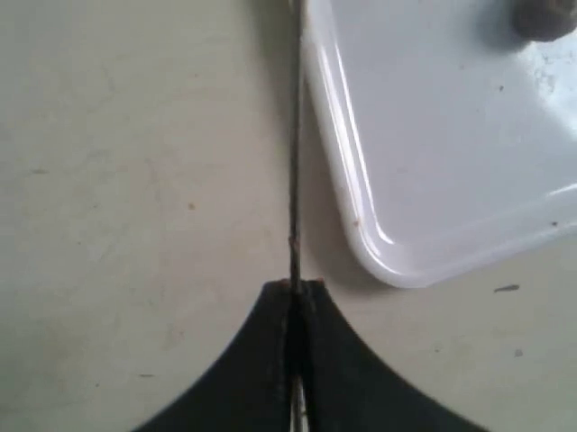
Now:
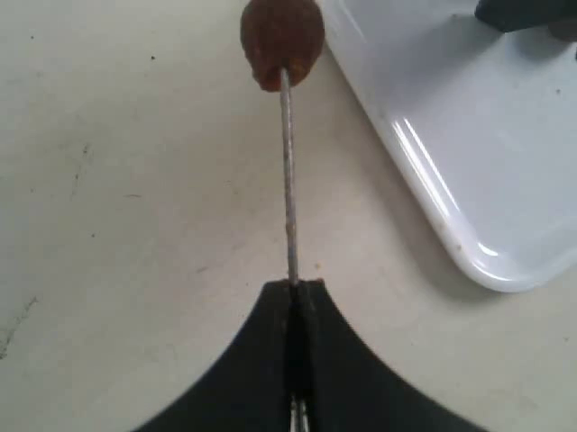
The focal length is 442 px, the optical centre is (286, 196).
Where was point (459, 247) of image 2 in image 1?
[356, 222]
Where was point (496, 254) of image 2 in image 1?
[393, 242]
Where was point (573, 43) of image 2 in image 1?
[532, 42]
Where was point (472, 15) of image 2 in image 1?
out of view
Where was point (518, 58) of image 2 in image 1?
[474, 39]
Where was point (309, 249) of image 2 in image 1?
[185, 182]
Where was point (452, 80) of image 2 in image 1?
[400, 38]
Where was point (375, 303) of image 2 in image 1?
[246, 265]
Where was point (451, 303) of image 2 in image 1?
[331, 285]
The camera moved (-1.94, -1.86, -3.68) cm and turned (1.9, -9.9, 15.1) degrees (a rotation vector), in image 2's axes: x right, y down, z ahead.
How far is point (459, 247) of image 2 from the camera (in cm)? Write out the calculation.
Same point in image 1: (356, 222)
Lens distortion: small
Corrected for the turn = (356, 222) rotated by (-1.9, 9.9, -15.1) degrees = (443, 208)
Disparity in y = 208 − 247 = -39 px
Pixels from centre = 208 − 196 = 12 px
Depth = (focal length × move down − pixels from centre × move ahead) ÷ disparity = (442 × (-1.86) − 12 × (-3.68)) ÷ (-39) = (-822.12 − (-44.16)) ÷ (-39) = -777.96 ÷ (-39) = 19.9 cm
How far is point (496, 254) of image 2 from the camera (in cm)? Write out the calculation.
Same point in image 1: (393, 242)
Lens distortion: small
Corrected for the turn = (393, 242) rotated by (-1.9, 9.9, -15.1) degrees = (489, 218)
Disparity in y = 218 − 254 = -36 px
Pixels from centre = 218 − 196 = 22 px
Depth = (focal length × move down − pixels from centre × move ahead) ÷ disparity = (442 × (-1.86) − 22 × (-3.68)) ÷ (-36) = (-822.12 − (-80.96)) ÷ (-36) = -741.16 ÷ (-36) = 20.6 cm
